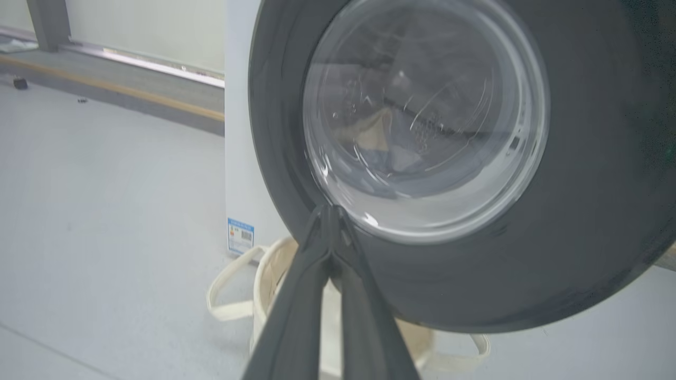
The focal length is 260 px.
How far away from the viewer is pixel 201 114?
122.0 centimetres

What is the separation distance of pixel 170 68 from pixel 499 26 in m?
1.620

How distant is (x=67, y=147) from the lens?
95.6 centimetres

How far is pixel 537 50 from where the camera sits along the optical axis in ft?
1.004

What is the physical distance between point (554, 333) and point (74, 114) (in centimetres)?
203.6

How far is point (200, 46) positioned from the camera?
1.343 meters

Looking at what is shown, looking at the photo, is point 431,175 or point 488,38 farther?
point 431,175

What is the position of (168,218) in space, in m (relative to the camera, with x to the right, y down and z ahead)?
(-0.500, 0.104, 0.768)

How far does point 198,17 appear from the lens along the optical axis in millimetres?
1267

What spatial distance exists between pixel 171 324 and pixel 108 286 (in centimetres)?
18.7

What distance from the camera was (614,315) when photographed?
2.556 feet

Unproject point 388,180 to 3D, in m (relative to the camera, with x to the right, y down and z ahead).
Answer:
(0.101, -0.006, 0.497)

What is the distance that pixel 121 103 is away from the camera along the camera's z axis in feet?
4.222

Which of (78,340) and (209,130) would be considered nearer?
(78,340)

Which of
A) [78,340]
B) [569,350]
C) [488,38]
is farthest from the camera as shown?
[569,350]

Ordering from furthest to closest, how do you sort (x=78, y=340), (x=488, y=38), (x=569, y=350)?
(x=569, y=350) → (x=78, y=340) → (x=488, y=38)

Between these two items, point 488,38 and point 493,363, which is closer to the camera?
point 488,38

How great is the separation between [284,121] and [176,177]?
0.733m

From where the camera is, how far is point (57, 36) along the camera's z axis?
1401 millimetres

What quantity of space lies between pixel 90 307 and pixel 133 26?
1.532 metres

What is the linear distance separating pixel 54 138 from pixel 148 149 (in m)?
0.370

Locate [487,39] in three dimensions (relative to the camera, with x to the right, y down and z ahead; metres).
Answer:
(0.203, -0.193, 0.335)

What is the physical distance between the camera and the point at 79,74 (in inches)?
49.27
